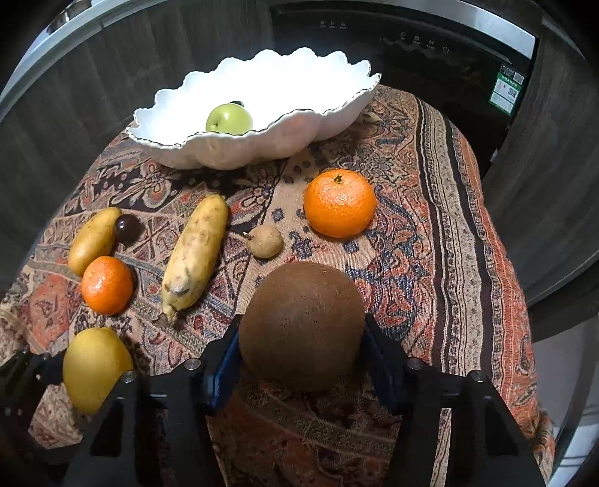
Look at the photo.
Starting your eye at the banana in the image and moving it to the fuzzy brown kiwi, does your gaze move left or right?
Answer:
right
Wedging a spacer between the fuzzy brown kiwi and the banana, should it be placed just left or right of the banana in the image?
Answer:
right
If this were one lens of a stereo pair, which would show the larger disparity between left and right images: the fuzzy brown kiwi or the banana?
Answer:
the fuzzy brown kiwi
